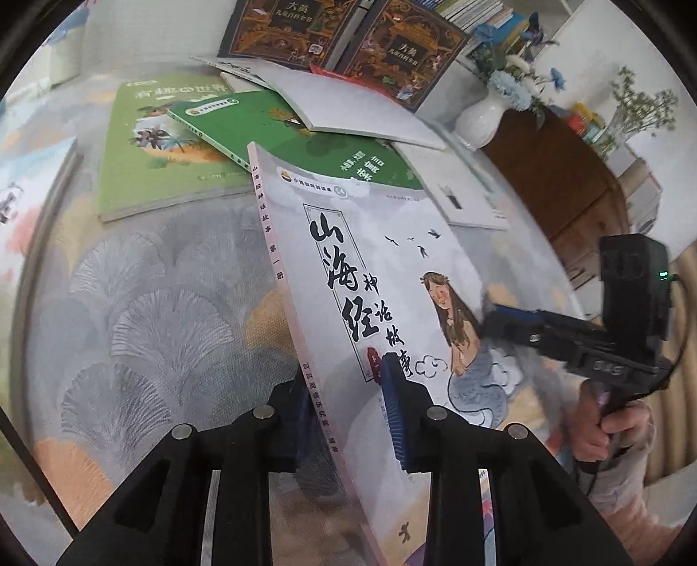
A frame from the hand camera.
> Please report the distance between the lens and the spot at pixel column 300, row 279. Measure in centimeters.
About 12.4 cm
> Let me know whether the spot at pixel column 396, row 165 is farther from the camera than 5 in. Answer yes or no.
Yes
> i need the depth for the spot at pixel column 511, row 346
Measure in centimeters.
About 19.6 cm
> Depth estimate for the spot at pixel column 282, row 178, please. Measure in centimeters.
About 14.8 cm
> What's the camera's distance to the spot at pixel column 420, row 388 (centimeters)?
About 9.2 cm
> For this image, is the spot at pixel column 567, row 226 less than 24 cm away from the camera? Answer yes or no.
No
